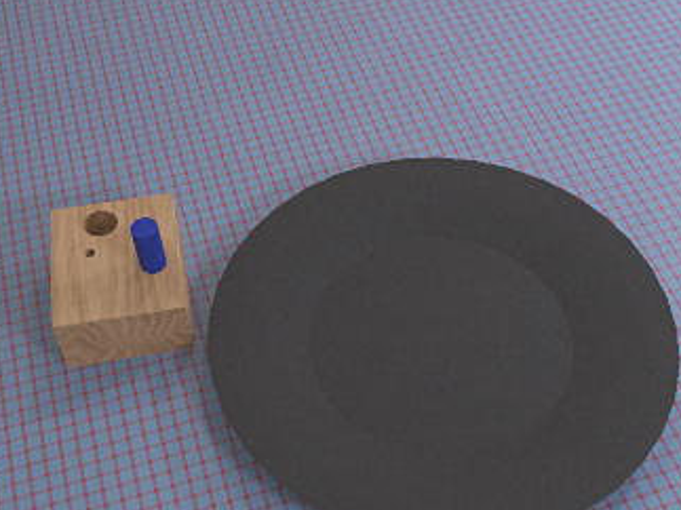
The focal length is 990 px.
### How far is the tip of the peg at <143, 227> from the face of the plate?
About 28 mm.

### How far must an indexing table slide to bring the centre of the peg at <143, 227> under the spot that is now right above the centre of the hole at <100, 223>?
About 42 mm.

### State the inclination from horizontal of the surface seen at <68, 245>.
About 0°.

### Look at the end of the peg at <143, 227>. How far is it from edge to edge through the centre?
About 14 mm.

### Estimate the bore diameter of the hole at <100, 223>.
About 18 mm.

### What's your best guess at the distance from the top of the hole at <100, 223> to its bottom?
About 12 mm.

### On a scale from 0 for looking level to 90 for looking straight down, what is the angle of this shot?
About 50°.

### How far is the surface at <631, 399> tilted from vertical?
About 77°.

